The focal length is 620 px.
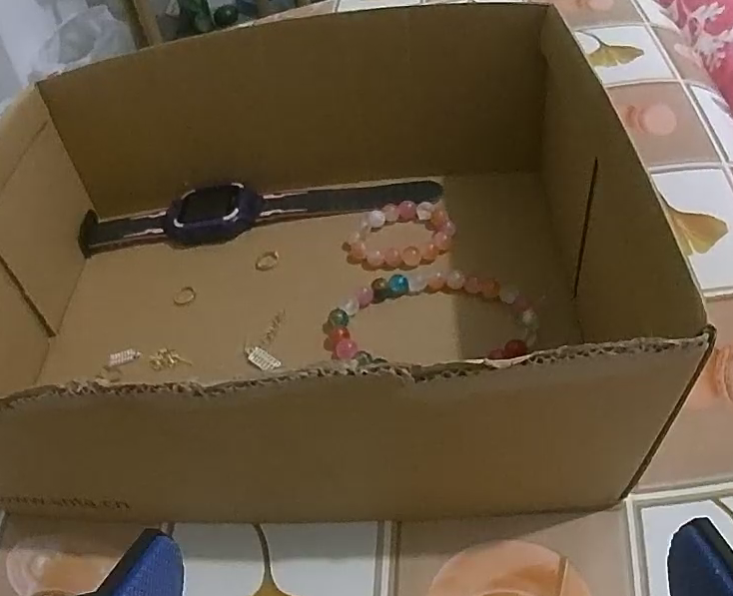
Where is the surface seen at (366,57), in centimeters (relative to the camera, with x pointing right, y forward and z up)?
(-0.2, 31.5, 13.0)

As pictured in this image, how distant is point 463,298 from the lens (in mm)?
303

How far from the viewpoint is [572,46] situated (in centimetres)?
24.9

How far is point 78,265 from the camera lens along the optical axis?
14.29 inches

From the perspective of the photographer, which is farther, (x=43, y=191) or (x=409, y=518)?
(x=43, y=191)

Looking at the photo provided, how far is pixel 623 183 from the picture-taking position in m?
0.203

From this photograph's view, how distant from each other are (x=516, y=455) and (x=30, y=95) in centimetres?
32.8

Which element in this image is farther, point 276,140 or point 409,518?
point 276,140

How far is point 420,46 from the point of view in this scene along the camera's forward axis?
30.8cm

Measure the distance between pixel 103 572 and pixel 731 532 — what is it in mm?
269

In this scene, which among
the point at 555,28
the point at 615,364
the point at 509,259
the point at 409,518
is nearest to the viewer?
the point at 615,364

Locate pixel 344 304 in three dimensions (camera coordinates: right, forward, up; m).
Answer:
(-0.011, 0.306, -0.003)

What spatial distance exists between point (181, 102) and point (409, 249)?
159 mm

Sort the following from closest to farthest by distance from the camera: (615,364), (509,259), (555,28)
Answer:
(615,364)
(555,28)
(509,259)

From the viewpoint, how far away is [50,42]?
58.53 inches

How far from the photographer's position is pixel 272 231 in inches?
14.03

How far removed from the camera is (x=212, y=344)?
1.008ft

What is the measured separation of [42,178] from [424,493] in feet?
0.925

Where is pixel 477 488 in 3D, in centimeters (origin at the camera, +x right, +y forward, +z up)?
(3.9, 20.9, -6.8)

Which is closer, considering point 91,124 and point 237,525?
point 237,525

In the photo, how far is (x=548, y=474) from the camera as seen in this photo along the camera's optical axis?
200 mm

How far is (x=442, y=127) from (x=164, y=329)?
7.53 inches

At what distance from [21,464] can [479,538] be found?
0.183 meters
